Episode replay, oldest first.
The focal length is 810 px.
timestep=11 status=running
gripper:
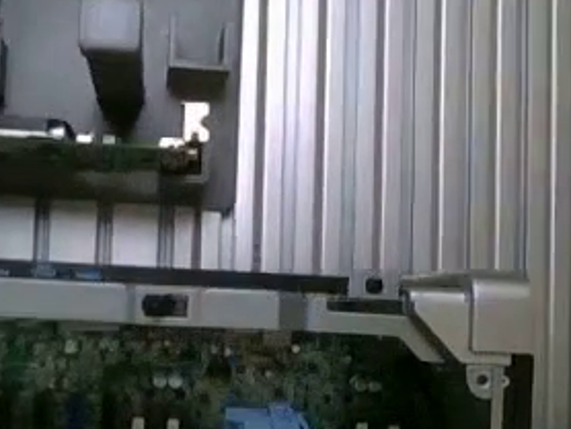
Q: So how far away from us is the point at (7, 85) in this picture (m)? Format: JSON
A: {"estimate_m": 0.500}
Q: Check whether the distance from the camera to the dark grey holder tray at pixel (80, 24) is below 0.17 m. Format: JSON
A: {"estimate": false}
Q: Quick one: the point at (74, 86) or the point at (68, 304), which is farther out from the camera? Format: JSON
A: {"estimate": "point at (74, 86)"}
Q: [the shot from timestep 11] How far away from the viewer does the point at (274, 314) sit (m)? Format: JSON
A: {"estimate_m": 0.354}
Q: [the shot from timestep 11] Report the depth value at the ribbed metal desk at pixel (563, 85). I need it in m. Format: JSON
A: {"estimate_m": 0.574}
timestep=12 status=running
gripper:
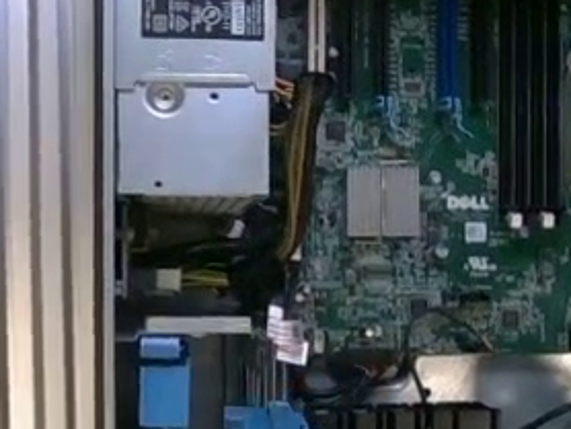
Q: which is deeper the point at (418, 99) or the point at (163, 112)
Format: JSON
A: {"estimate": "point at (418, 99)"}
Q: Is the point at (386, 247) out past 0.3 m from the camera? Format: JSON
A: {"estimate": true}
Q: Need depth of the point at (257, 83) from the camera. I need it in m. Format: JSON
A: {"estimate_m": 0.340}
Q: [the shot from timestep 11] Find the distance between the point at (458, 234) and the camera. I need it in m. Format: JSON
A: {"estimate_m": 0.549}
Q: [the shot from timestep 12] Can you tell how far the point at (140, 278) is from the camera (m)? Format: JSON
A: {"estimate_m": 0.378}
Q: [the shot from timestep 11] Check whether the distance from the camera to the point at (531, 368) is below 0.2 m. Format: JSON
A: {"estimate": false}
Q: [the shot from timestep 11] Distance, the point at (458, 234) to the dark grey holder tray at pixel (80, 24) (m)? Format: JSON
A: {"estimate_m": 0.289}
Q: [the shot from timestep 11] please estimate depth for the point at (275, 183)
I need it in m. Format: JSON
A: {"estimate_m": 0.532}
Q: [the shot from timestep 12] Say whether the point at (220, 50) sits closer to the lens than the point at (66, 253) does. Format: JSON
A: {"estimate": true}
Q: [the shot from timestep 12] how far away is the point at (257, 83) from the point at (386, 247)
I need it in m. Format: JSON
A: {"estimate_m": 0.189}
